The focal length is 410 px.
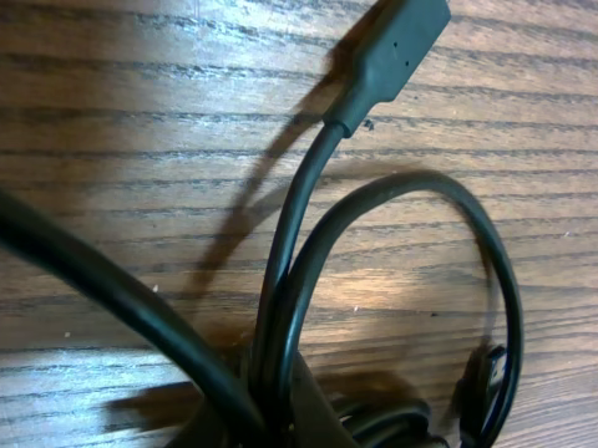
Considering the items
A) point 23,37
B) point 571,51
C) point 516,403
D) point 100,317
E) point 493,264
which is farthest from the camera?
point 516,403

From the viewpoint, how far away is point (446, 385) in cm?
14.8

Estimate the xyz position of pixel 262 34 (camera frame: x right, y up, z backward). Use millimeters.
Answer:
(-7, 35, -74)

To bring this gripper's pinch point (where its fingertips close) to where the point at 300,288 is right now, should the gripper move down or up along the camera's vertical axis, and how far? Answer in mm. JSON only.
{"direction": "up", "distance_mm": 21}

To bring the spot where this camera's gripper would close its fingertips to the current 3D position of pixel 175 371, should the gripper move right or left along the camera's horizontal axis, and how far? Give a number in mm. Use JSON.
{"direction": "left", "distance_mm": 23}

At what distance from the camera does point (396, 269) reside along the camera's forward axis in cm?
11.3

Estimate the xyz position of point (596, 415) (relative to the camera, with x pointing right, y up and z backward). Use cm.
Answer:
(15.8, -10.2, -22.3)

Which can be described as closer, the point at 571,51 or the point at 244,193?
the point at 244,193

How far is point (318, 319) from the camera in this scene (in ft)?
0.354

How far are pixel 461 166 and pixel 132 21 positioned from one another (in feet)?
0.278

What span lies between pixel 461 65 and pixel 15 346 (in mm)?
113

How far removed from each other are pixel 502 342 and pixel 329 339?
79 millimetres

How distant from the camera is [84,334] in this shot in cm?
8.1

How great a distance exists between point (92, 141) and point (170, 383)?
60 mm

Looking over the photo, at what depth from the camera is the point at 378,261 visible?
0.358 ft

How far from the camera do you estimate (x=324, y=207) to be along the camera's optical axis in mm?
95

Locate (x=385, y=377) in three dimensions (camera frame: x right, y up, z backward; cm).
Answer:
(2.7, -4.9, -13.1)

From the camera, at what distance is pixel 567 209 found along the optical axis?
0.449ft

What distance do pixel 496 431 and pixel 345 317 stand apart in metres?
0.092

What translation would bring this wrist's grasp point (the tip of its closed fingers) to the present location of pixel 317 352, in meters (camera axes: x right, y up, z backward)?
(0.012, -0.002, -0.018)

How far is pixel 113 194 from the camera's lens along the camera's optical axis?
7.3 centimetres

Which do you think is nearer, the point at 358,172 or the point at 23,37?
the point at 23,37

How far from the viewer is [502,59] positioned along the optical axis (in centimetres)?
10.1

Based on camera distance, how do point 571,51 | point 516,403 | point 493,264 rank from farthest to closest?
point 516,403, point 493,264, point 571,51

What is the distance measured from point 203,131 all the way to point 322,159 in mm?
24

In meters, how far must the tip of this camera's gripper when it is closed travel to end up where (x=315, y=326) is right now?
0.019

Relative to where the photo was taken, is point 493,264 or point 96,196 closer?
point 96,196
